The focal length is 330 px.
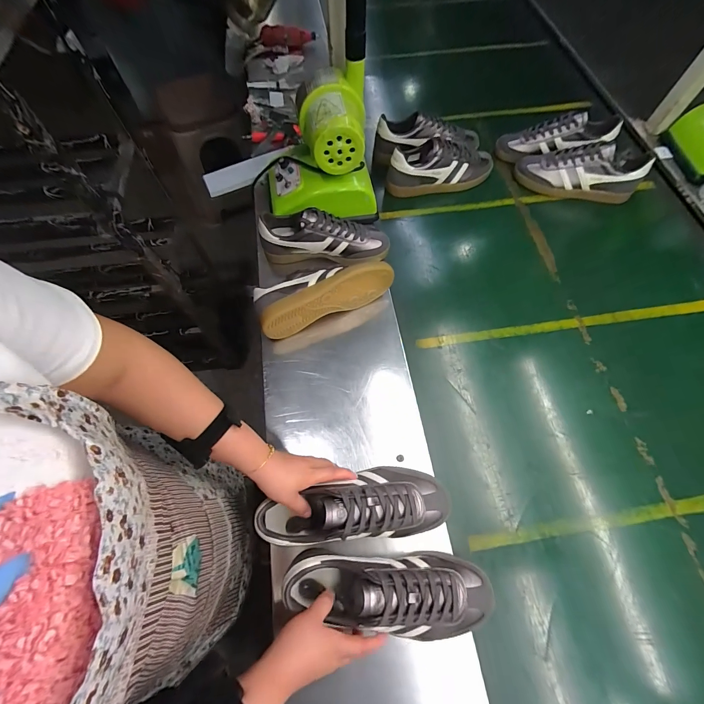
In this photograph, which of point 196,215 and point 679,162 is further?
point 196,215

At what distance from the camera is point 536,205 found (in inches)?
32.99

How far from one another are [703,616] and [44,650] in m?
0.763

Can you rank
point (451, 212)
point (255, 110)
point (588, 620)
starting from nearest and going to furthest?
1. point (588, 620)
2. point (451, 212)
3. point (255, 110)

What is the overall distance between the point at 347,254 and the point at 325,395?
29.8 centimetres

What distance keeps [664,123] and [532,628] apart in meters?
1.191

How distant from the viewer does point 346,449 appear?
554 mm

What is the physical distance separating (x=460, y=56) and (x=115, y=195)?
1.142 m

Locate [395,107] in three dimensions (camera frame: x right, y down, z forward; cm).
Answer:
(14.4, -81.4, 110.4)

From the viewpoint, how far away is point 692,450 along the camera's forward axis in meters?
0.573

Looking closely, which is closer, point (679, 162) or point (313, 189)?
point (313, 189)

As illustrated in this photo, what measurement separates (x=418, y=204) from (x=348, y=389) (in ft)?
1.716

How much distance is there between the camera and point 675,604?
48.3cm

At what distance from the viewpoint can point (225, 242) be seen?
5.081ft

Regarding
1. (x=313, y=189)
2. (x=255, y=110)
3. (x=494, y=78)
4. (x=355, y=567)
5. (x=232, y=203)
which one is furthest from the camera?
(x=232, y=203)

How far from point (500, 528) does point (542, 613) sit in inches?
4.59

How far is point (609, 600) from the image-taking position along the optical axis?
0.487 metres

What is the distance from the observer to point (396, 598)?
393mm

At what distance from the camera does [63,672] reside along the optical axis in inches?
6.30

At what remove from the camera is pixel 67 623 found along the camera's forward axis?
0.548ft

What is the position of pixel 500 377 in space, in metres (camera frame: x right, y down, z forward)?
(0.282, 0.049, 0.629)

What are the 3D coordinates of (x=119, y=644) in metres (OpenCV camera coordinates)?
(-0.126, 0.159, 0.180)

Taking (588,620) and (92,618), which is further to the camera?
(588,620)
